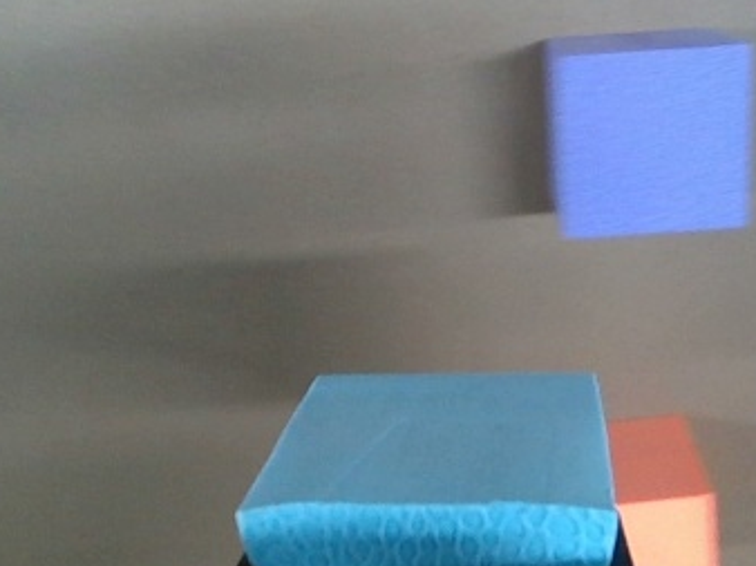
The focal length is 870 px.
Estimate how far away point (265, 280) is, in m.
0.351
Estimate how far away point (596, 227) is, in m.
0.283
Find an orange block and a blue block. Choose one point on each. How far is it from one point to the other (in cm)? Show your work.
Orange block: pixel (665, 495), depth ~ 32.8 cm
Blue block: pixel (651, 108), depth ~ 26.8 cm
Difference in the image plane ~ 13.9 cm
Depth difference = 32.8 - 26.8 = 6.0 cm
Distance = sqrt(difference in the image plane**2 + depth difference**2) = sqrt(13.9**2 + 6.0**2) = 15.1 cm
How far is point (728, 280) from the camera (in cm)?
35.4
